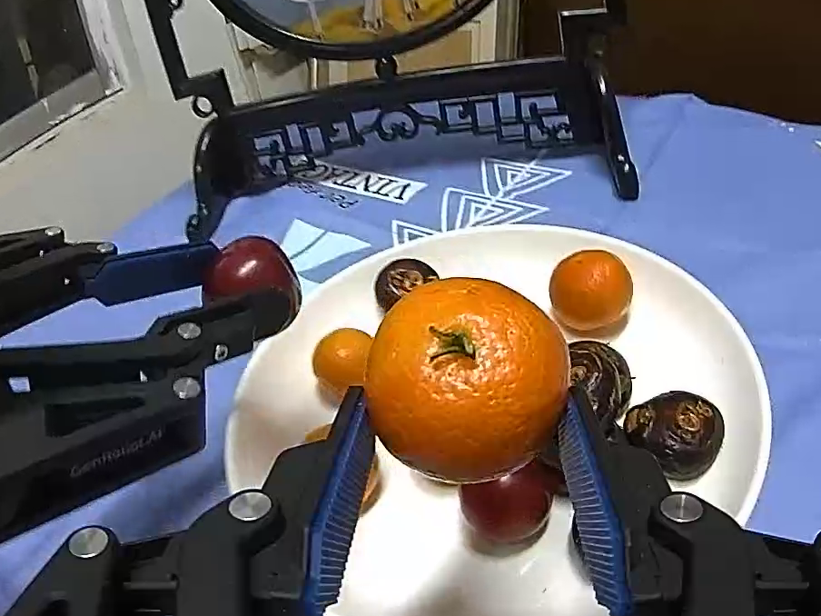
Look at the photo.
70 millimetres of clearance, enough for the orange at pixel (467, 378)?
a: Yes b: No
a: Yes
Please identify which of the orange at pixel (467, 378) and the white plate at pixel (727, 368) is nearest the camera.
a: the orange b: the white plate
a: the orange
